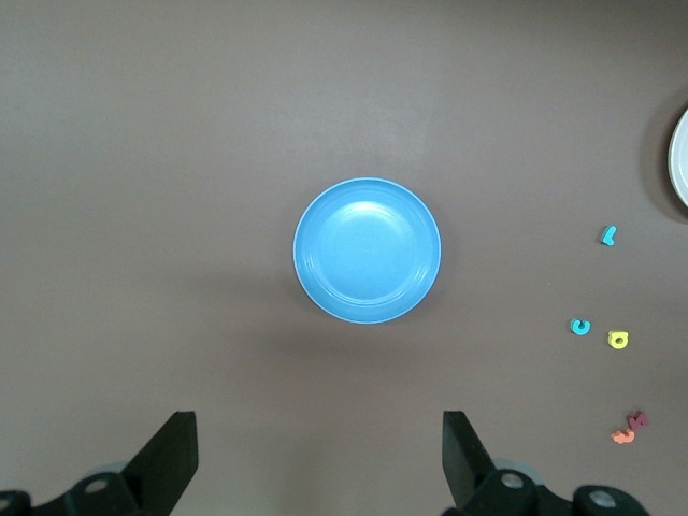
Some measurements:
Query: Depth estimate for the blue plate, please. I need it in millimetres. Tell me briefly.
Result: Maybe 574mm.
Query: Any idea how wide the blue plate is? I need it in millimetres. Answer in a sentence.
Result: It's about 197mm across.
